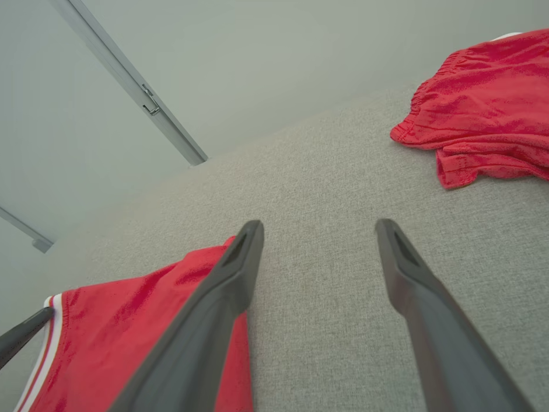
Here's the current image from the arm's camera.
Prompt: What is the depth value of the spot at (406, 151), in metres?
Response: ~0.254 m

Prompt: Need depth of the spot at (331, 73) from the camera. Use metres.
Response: ~0.659 m

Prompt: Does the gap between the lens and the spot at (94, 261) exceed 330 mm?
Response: yes

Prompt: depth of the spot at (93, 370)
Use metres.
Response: ~0.234 m

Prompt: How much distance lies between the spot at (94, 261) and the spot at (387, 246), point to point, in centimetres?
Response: ~48.5 cm

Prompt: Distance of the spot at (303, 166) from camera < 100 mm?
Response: no

